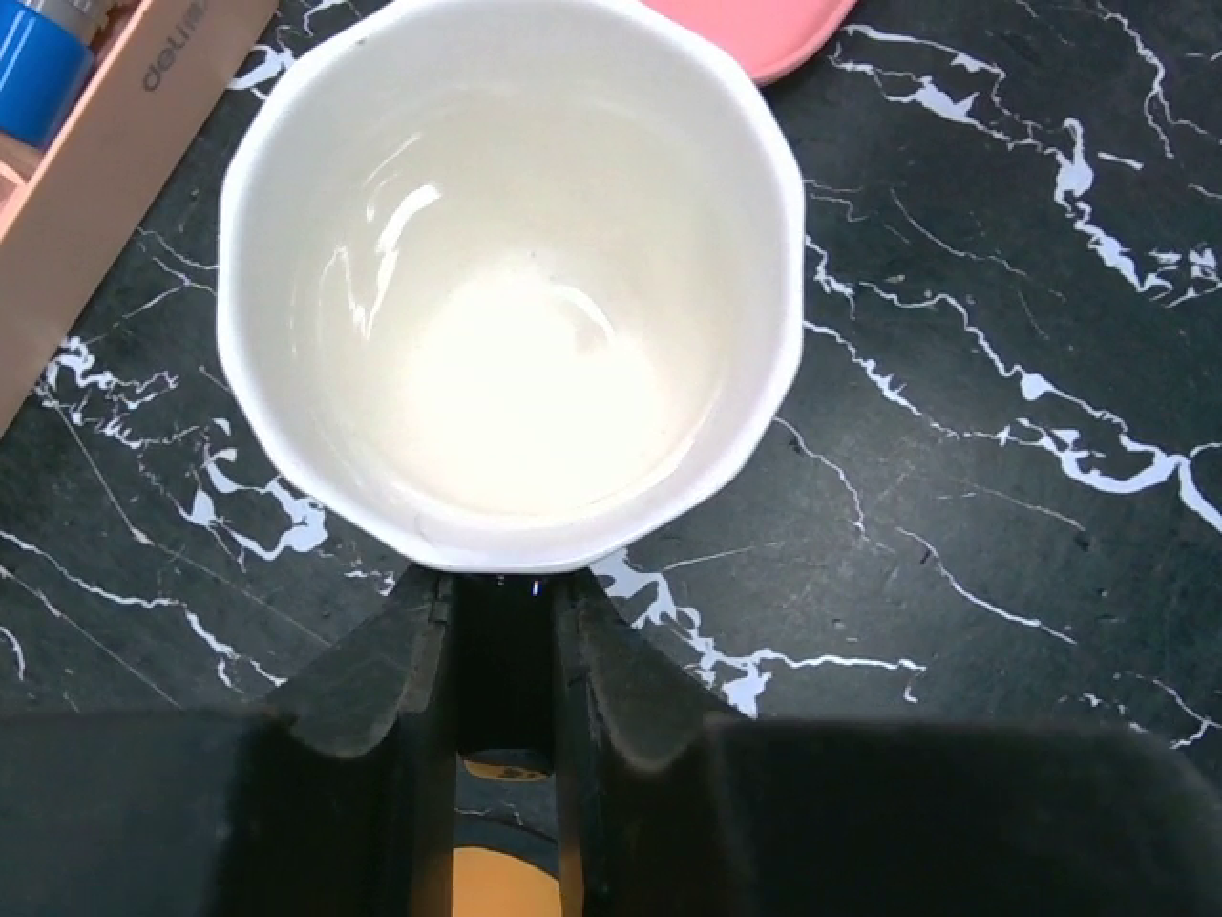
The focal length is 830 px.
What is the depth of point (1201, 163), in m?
0.213
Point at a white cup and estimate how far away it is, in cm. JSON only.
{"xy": [514, 191], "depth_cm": 13.4}
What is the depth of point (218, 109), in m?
0.233
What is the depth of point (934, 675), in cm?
21.6
